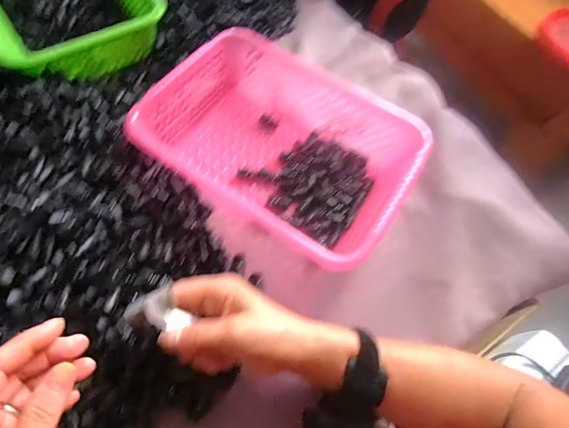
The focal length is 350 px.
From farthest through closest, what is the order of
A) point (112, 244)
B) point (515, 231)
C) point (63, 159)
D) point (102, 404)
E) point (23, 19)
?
point (23, 19), point (515, 231), point (63, 159), point (112, 244), point (102, 404)

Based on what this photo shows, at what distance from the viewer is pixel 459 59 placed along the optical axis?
121.5 centimetres

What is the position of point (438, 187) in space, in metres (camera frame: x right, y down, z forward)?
(0.196, -0.034, 0.465)

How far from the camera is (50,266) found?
13.05 inches

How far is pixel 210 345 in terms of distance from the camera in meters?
0.28

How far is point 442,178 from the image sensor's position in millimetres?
470

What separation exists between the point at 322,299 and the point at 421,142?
0.22m

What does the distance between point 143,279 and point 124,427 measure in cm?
13.4

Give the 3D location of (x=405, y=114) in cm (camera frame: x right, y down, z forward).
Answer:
(14.6, -12.0, 43.5)

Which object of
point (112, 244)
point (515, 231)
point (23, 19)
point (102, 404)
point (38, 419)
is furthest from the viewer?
point (23, 19)

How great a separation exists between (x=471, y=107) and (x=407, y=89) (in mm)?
893

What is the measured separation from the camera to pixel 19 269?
1.056ft

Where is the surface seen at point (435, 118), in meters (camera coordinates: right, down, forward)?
(0.212, -0.134, 0.508)

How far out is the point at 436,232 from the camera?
1.450ft

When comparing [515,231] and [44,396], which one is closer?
[44,396]

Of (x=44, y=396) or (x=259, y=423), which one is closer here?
(x=44, y=396)

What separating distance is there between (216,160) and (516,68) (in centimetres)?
100.9

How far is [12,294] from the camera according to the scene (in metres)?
0.32

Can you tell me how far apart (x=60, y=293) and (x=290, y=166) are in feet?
0.97

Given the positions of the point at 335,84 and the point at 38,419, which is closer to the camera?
the point at 38,419

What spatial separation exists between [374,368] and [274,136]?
0.32 m

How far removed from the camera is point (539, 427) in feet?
0.94

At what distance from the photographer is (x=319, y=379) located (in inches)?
11.99
